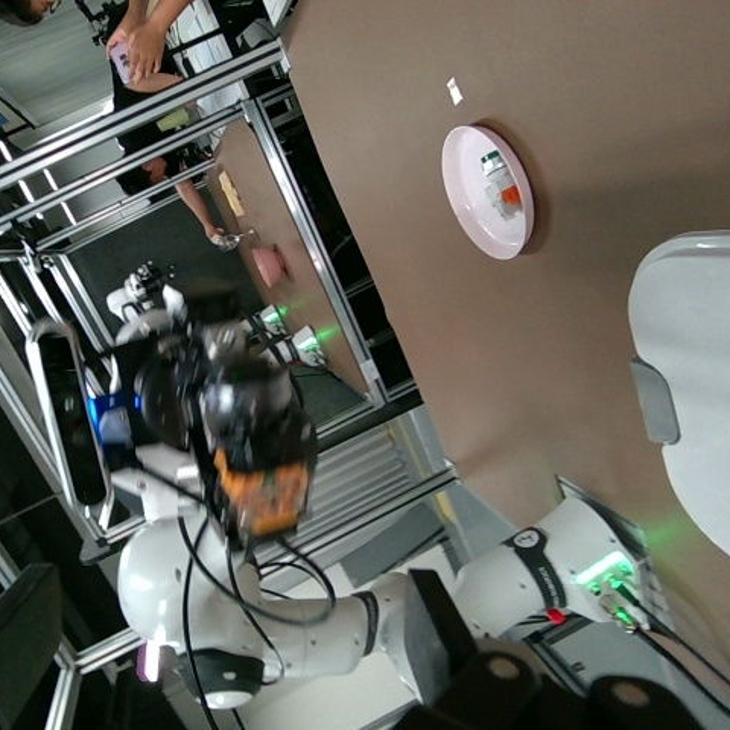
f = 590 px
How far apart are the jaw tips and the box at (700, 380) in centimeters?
34.3 centimeters
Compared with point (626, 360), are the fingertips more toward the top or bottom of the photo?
bottom
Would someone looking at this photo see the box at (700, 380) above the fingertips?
yes
